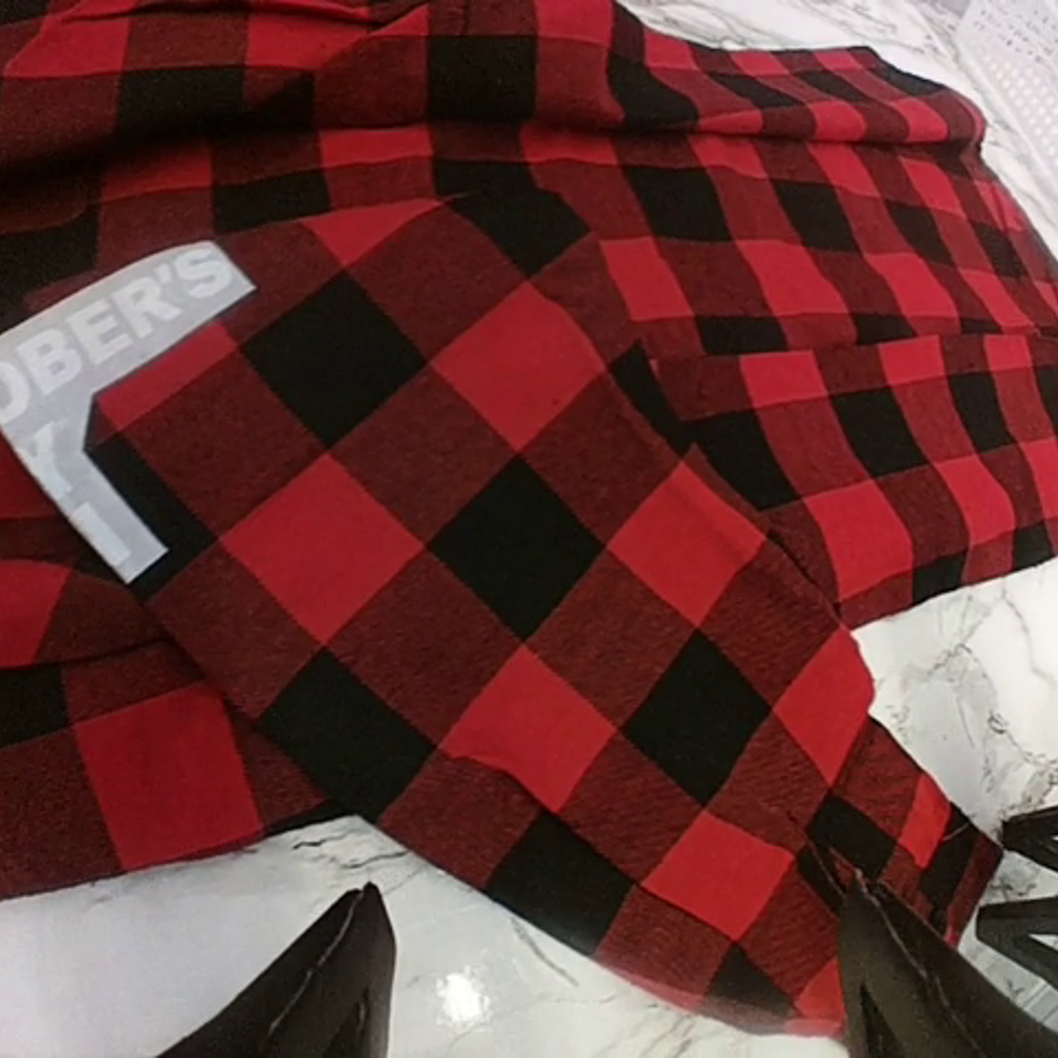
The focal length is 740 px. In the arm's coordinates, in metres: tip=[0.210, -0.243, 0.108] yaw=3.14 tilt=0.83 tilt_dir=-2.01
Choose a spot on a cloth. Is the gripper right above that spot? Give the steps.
Cloth: at (787, 203)
Where the gripper would land: (465, 858)
Gap right in the image ~ 0.136 m
Gap up in the image ~ 0.263 m
Image right, in the arm's axes = (cos(yaw), sin(yaw)) = (cos(3.14), sin(3.14)) = (-1.000, 0.002)
Image up, in the arm's axes = (-sin(yaw), cos(yaw)) = (-0.002, -1.000)
Move = gap right * image right + gap up * image up = 0.136 * (-1.000, 0.002) + 0.263 * (-0.002, -1.000) = (-0.137, -0.263) m
New position = tip + move = (0.210, -0.243) + (-0.137, -0.263) = (0.073, -0.506) m
Distance to move = sqrt((-0.137)**2 + (-0.263)**2) = 0.297 m
Lined up (within 0.02 m)? 0.297 >= 0.02, so no
